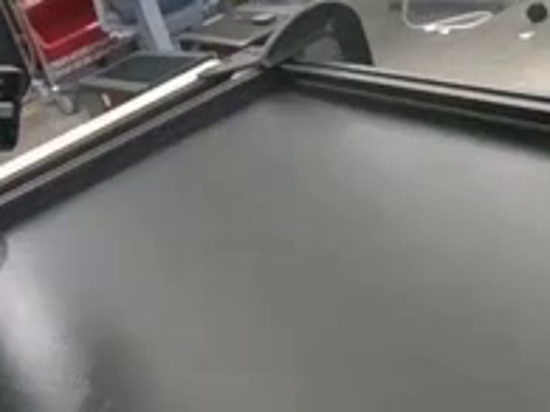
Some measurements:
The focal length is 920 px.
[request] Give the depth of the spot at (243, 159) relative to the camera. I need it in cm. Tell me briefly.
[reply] The spot at (243, 159) sits about 72.4 cm away.
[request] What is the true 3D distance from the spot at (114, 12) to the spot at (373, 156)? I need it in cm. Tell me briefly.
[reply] approx 288.8 cm
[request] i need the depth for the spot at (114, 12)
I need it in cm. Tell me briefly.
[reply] Somewhere near 337.4 cm.
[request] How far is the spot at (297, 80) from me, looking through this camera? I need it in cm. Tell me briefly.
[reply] Depth: 81.1 cm.
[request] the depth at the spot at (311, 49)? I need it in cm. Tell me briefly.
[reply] I'd say 83.7 cm.
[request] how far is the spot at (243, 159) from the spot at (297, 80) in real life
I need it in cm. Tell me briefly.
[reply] Roughly 11.9 cm in a straight line.
